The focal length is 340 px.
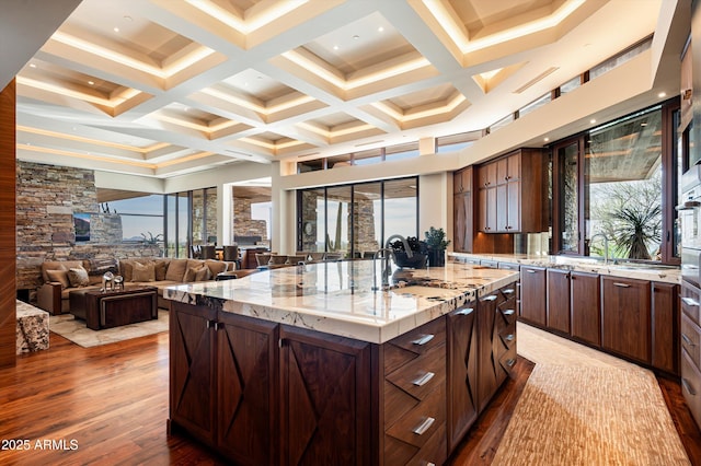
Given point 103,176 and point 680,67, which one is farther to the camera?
point 103,176

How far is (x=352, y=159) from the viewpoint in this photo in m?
8.64

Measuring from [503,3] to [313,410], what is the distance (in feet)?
12.9

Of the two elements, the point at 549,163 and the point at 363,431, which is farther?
the point at 549,163

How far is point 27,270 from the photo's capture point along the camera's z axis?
7258 millimetres

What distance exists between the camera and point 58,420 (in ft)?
7.91

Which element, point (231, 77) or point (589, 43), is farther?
point (231, 77)

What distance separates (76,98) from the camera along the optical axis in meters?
5.14

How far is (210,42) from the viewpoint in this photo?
3.44m

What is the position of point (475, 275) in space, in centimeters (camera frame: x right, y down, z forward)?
(100, 34, 275)

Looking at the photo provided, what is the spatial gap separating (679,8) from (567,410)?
2.72 m

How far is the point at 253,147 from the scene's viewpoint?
8.12m

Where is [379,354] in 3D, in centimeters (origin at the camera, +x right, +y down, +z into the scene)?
(11, 46, 128)

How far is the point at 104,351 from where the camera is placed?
12.9ft

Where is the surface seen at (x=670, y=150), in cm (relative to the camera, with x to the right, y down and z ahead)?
(309, -80, 331)

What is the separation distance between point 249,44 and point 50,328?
4.80 meters

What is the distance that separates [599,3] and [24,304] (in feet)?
23.4

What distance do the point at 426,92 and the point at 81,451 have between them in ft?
18.7

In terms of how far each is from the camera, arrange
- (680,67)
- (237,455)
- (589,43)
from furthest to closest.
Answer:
(589,43)
(680,67)
(237,455)

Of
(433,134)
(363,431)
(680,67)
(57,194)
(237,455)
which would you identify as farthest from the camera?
(57,194)

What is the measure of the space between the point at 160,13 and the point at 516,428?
4.25 m

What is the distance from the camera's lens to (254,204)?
1161cm

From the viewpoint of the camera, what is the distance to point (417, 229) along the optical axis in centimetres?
769
